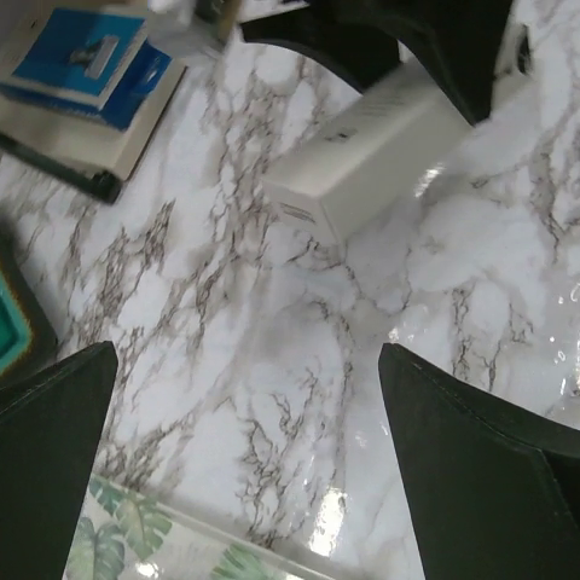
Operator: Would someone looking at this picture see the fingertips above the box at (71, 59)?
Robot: No.
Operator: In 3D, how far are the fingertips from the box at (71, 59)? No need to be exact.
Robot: Estimated at 17 inches.
